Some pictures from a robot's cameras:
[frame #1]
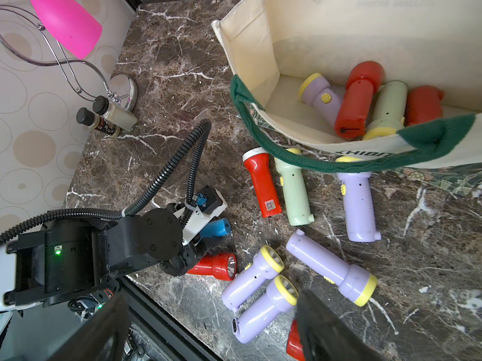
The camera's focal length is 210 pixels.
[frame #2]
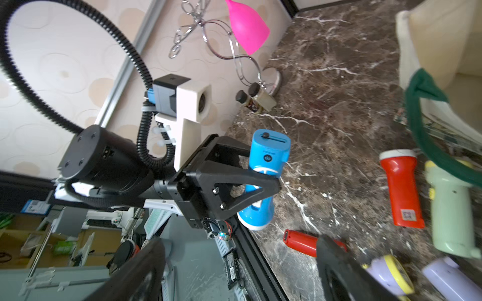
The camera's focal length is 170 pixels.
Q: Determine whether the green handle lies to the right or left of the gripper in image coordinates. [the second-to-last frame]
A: right
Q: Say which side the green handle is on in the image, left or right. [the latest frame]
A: right
